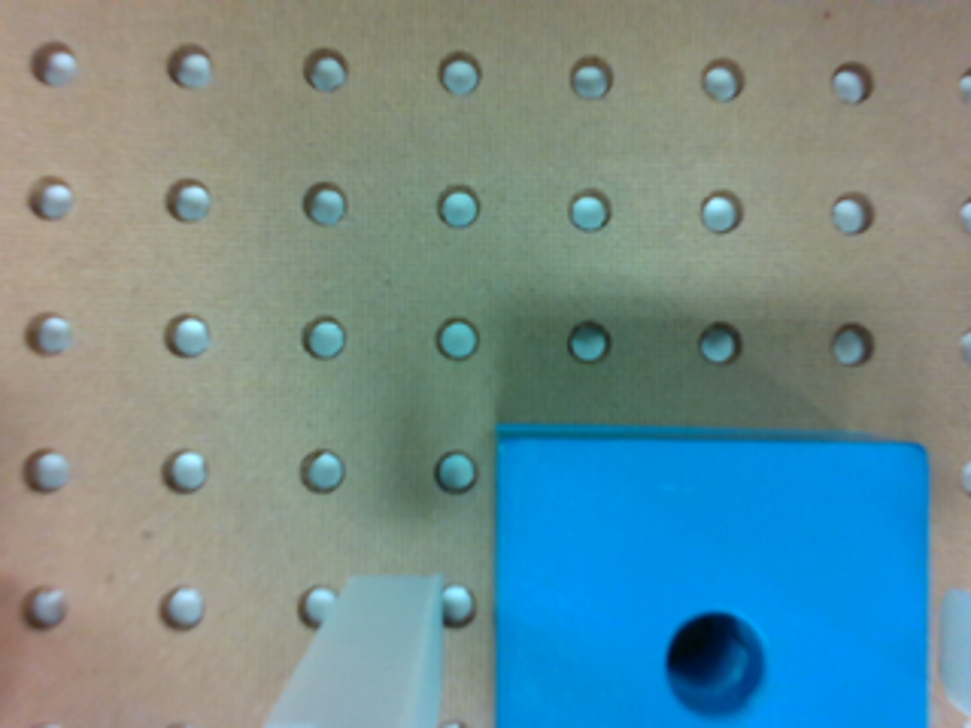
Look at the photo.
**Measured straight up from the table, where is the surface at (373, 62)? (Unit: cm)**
Around 0.0 centimetres

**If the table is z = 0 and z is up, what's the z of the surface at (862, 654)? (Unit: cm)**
Around 3.0 centimetres

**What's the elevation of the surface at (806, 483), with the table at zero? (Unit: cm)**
Around 3.1 centimetres

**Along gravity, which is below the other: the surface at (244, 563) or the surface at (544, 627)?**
The surface at (244, 563)

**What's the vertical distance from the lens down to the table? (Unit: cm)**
Around 17.7 centimetres

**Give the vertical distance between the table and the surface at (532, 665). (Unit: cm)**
Around 3.1 centimetres

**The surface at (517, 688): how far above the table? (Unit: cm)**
Around 3.0 centimetres

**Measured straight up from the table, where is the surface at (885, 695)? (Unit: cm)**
Around 3.0 centimetres

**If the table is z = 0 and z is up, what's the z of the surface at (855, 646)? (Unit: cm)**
Around 3.0 centimetres

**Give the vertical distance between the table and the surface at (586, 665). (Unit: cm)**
Around 3.1 centimetres

